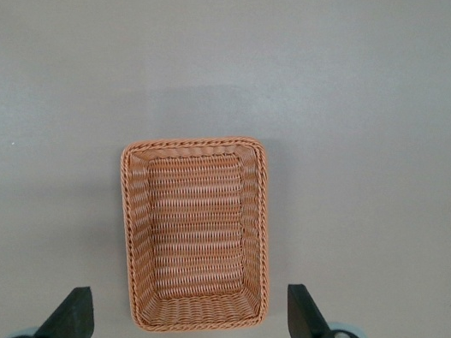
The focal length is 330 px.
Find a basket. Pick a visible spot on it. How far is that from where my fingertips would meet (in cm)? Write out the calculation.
Where the fingertips would meet: at (190, 291), depth ≈ 16.4 cm
Basket: at (194, 192), depth ≈ 61.5 cm
Forward = object depth - fingertip depth = 61.5 - 16.4 = 45.1 cm
Right of the fingertips ≈ -2.2 cm
Down from the fingertips ≈ -1.9 cm
Straight-line distance = √(forward² + right² + down²) = √(45.1² + (-2.2)² + (-1.9)²) = 45.2 cm
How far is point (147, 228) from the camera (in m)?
0.608
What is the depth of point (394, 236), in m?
0.635
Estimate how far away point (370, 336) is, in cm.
65.7
